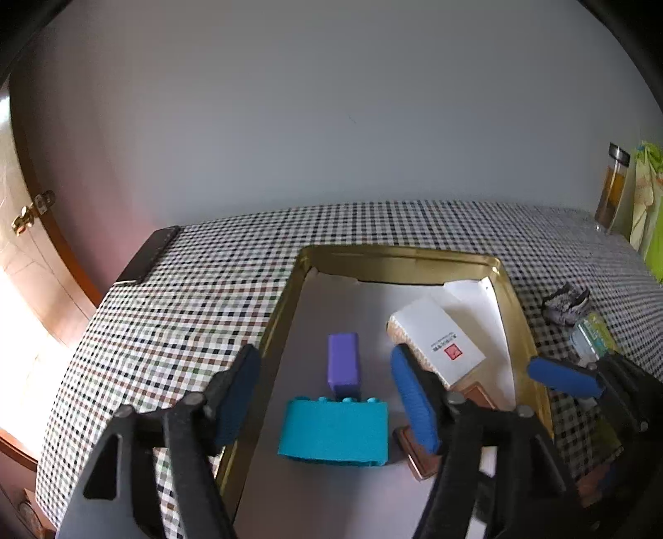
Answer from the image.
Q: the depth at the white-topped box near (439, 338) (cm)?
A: About 17.0 cm
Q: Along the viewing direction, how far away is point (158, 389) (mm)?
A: About 190 mm
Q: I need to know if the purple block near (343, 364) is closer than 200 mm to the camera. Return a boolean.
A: True
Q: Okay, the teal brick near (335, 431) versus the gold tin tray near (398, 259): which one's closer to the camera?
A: The teal brick
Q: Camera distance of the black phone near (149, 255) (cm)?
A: About 36.1 cm
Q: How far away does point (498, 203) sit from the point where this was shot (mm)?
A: About 384 mm
